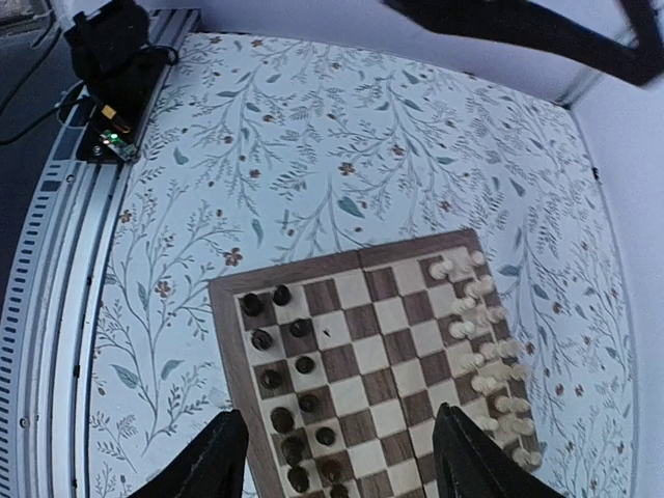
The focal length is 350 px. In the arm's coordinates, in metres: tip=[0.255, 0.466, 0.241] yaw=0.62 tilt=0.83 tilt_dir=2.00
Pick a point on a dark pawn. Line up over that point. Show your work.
Dark pawn: at (282, 295)
Where the gripper would land: (289, 395)
Error right in the picture ~ -0.006 m
Error up in the picture ~ 0.088 m
Picture right, in the arm's axes = (cos(yaw), sin(yaw)) = (cos(0.62), sin(0.62)) = (0.814, 0.581)
Picture up, in the arm's axes = (-sin(yaw), cos(yaw)) = (-0.581, 0.814)
Move = error right * picture right + error up * picture up = -0.006 * (0.814, 0.581) + 0.088 * (-0.581, 0.814) = (-0.056, 0.068) m
Target = tip + move = (0.255, 0.466) + (-0.056, 0.068) = (0.199, 0.534) m
Length of the move = sqrt((-0.056)**2 + 0.068**2) = 0.088 m
Lined up before moving (within 0.02 m)? 0.088 >= 0.02, so no
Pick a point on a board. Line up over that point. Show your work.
Board: at (384, 352)
Where the gripper would land: (289, 395)
Error right in the picture ~ 0.086 m
Error up in the picture ~ 0.038 m
Picture right, in the arm's axes = (cos(yaw), sin(yaw)) = (cos(0.62), sin(0.62)) = (0.814, 0.581)
Picture up, in the arm's axes = (-sin(yaw), cos(yaw)) = (-0.581, 0.814)
Move = error right * picture right + error up * picture up = 0.086 * (0.814, 0.581) + 0.038 * (-0.581, 0.814) = (0.048, 0.081) m
Target = tip + move = (0.255, 0.466) + (0.048, 0.081) = (0.303, 0.547) m
Length of the move = sqrt(0.048**2 + 0.081**2) = 0.094 m
Lined up before moving (within 0.02 m)? 0.094 >= 0.02, so no
